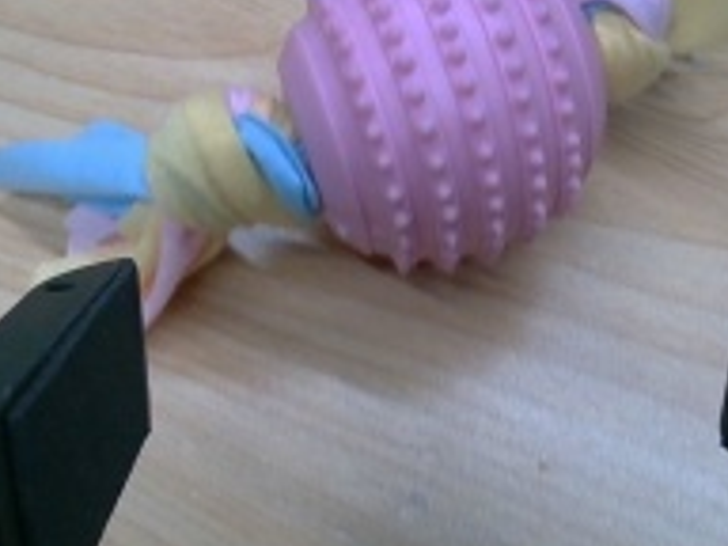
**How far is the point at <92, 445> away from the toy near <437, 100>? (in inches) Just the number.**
2.7

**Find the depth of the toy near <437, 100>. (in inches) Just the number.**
4.7

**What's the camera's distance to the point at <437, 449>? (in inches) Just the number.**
5.8

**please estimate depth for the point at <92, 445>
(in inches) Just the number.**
3.2

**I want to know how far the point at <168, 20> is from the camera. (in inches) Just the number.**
7.8

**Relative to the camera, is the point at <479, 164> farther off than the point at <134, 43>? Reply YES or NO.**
NO

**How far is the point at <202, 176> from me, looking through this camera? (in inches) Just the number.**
5.2

